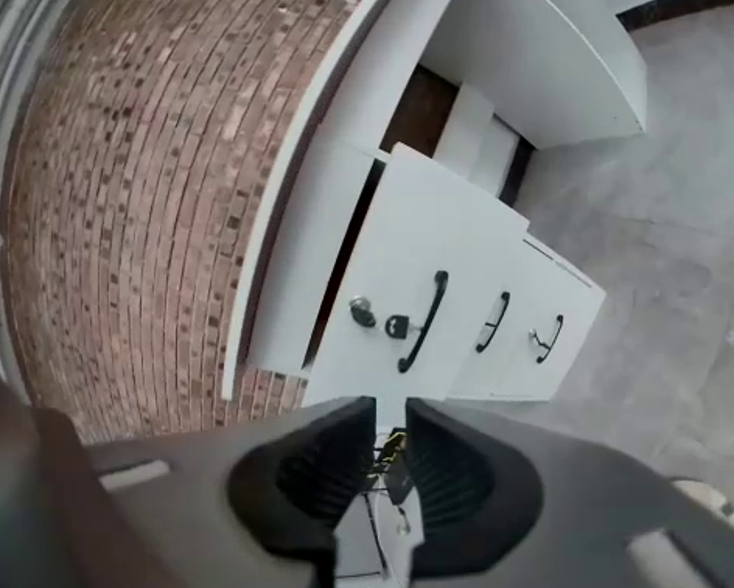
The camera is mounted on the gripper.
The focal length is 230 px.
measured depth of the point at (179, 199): 68.9 centimeters.
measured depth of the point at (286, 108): 65.9 centimeters.
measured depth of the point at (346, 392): 25.9 centimeters.
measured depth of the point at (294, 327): 31.5 centimeters.
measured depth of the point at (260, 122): 65.9 centimeters.
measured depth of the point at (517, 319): 40.1 centimeters.
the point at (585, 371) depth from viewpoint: 46.6 centimeters.
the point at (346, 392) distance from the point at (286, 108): 88.7 centimeters.
